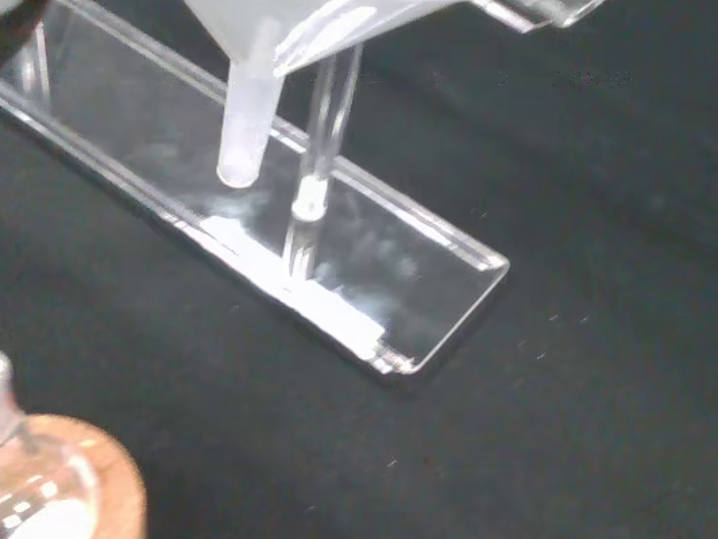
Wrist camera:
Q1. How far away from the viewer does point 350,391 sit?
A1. 14.3 inches

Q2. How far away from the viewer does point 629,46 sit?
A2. 24.6 inches

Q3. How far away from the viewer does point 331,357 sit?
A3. 14.7 inches

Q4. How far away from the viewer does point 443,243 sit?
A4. 17.0 inches

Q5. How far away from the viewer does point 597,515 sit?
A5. 13.5 inches

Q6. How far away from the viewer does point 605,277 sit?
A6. 17.5 inches

